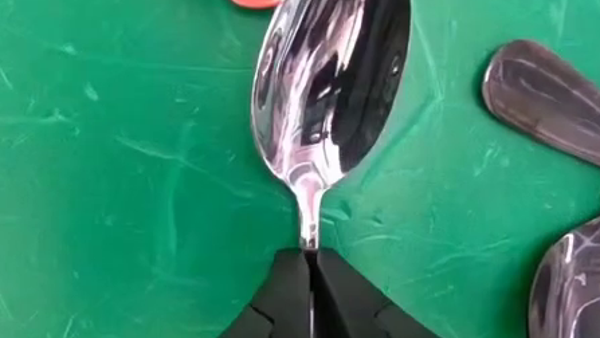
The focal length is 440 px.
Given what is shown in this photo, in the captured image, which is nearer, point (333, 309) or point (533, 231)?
point (333, 309)

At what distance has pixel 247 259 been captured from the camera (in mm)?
103

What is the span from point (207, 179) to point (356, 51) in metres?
0.043

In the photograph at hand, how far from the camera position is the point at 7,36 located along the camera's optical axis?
92mm

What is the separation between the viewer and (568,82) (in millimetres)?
106

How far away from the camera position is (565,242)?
109 millimetres

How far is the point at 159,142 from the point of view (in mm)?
98

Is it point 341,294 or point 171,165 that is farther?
point 171,165

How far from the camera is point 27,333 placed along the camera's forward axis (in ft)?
0.323

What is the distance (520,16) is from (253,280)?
86 mm

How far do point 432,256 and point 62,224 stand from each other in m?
0.089

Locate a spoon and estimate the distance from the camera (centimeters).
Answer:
(333, 75), 9.4 centimeters

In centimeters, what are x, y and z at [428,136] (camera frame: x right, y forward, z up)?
(2.9, 10.5, 0.7)

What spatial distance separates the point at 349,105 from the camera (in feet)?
0.314

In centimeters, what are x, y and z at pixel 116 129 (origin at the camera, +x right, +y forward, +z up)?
(-4.2, 9.6, 0.9)

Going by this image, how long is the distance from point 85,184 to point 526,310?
0.366 ft

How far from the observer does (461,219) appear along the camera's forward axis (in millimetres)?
108

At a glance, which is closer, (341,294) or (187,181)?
(341,294)
